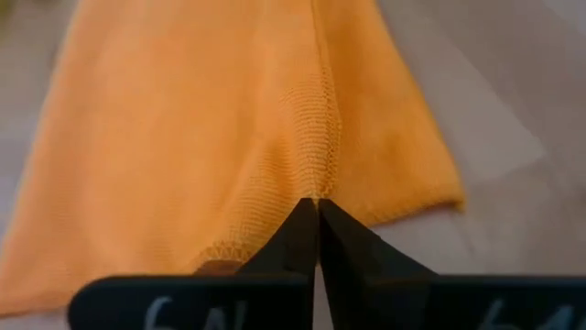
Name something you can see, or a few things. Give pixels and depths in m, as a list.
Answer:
- stitched hem (317,170): 0.124 m
- table (513,109): 0.128 m

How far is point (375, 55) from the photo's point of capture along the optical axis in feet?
0.501

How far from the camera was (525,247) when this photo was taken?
106mm

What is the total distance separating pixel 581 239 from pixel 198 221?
15.0 centimetres

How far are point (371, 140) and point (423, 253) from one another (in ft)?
0.170

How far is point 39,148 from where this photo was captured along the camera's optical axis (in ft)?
0.581

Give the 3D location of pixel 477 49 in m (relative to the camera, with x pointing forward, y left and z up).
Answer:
(0.146, -0.092, 0.057)

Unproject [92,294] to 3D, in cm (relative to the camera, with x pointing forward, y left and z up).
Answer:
(3.5, 2.4, -1.6)

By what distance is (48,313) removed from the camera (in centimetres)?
13.7

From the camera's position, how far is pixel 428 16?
6.35 inches

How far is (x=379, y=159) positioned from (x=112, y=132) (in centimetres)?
15.5

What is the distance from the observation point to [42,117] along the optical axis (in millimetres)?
191

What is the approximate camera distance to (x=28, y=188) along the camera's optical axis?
0.166 meters

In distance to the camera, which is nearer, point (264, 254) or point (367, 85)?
point (264, 254)

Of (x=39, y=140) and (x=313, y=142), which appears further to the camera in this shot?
(x=39, y=140)

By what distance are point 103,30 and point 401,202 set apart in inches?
9.41

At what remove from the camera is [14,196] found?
0.171m

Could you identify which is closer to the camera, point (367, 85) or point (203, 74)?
point (367, 85)
